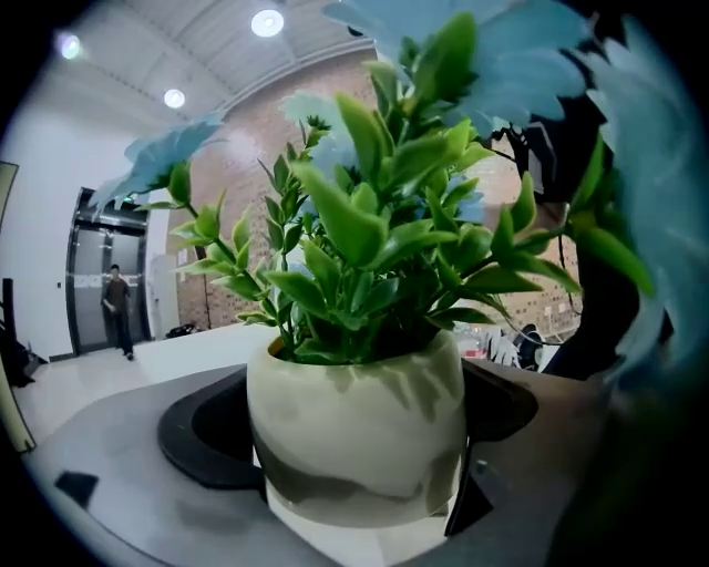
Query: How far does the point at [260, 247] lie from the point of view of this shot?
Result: 193 centimetres.
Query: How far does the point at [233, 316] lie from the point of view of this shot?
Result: 206 centimetres.
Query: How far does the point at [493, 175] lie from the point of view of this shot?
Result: 133 centimetres.
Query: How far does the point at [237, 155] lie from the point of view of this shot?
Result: 210 centimetres.
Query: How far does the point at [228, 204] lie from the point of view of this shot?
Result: 209 centimetres.
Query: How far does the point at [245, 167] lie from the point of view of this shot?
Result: 203 centimetres.
